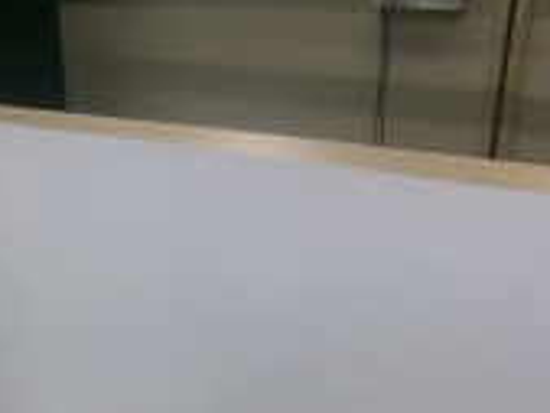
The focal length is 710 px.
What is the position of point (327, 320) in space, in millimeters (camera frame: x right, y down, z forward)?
(22, 48, 299)

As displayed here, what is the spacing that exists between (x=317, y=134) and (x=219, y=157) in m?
1.16

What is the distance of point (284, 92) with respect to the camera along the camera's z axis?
1617 mm

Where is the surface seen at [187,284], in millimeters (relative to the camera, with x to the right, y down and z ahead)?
(-41, 37, 328)

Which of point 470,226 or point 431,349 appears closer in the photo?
point 431,349

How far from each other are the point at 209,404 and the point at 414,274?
130 millimetres

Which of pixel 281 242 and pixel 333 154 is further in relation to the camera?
pixel 333 154

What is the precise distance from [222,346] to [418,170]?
27.5 cm

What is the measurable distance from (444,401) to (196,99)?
150.9cm

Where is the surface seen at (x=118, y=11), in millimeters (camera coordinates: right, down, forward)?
(-370, -458, 1683)

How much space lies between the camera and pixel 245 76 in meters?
1.64

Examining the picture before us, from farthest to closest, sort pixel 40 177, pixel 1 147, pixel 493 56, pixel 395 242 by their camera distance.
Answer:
pixel 493 56 > pixel 1 147 > pixel 40 177 > pixel 395 242

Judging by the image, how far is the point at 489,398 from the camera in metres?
0.25

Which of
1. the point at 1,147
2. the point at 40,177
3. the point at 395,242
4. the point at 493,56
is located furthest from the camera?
the point at 493,56

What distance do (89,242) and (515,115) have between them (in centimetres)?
127.3

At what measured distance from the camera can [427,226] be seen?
383 millimetres

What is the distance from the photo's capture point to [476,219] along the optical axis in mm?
388

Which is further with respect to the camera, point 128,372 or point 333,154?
point 333,154

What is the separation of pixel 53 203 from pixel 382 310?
21.7 centimetres

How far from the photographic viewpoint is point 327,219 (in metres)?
0.39

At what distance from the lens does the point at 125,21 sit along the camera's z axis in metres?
1.69

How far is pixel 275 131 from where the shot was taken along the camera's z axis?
5.451ft

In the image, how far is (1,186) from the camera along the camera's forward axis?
441 millimetres
